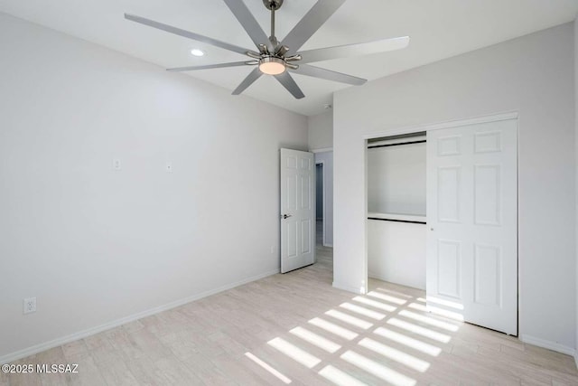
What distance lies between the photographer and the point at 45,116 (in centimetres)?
234

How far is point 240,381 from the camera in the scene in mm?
1952

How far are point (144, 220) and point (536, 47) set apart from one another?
4155 millimetres

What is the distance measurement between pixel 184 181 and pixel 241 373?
217 centimetres

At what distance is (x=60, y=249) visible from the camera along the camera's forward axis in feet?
7.94

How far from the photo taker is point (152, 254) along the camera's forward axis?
3.02 m

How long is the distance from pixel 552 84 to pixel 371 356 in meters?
2.79

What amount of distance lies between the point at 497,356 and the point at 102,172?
3926 mm

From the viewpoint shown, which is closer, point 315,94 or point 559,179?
point 559,179

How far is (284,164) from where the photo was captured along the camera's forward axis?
14.6ft

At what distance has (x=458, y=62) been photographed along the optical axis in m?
2.78

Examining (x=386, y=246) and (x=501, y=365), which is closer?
(x=501, y=365)

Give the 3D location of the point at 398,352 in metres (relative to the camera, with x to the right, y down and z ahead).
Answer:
(0.94, 1.36, 2.29)

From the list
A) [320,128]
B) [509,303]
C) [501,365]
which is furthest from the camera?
[320,128]

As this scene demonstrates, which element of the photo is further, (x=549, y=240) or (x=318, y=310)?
(x=318, y=310)

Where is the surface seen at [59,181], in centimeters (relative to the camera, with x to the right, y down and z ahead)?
(-207, -11, 240)

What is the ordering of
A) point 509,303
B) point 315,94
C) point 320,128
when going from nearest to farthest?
point 509,303 → point 315,94 → point 320,128

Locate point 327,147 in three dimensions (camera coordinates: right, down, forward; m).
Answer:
(0.68, -0.80, 4.75)

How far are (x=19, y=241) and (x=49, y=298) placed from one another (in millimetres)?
560

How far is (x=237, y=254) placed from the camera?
3.87 m

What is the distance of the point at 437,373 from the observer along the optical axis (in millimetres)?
2021

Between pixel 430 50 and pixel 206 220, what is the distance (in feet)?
10.4

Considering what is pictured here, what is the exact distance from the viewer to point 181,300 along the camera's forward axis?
3.25 metres
